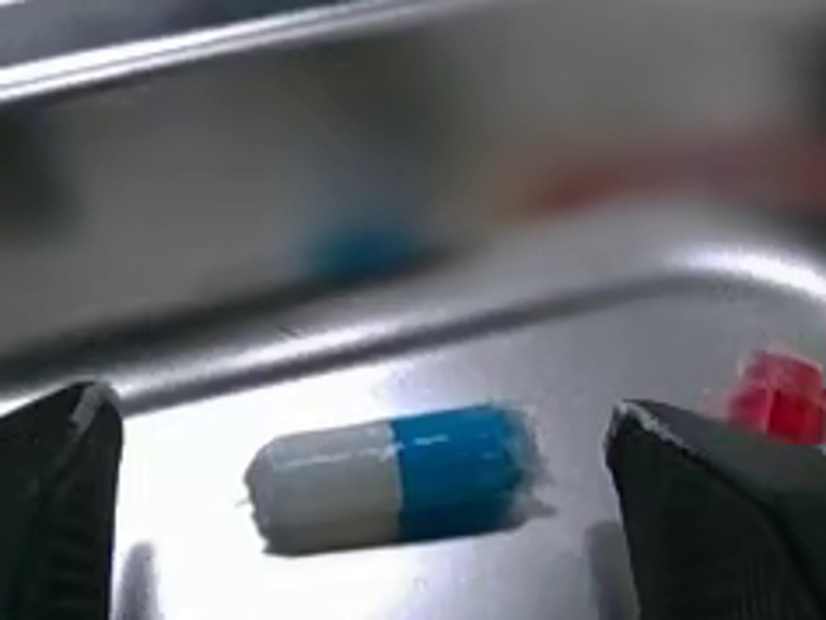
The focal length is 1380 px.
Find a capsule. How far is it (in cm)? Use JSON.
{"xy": [414, 474], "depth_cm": 10.9}
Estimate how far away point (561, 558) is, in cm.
11.3
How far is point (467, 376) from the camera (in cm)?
11.9
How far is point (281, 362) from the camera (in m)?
0.119
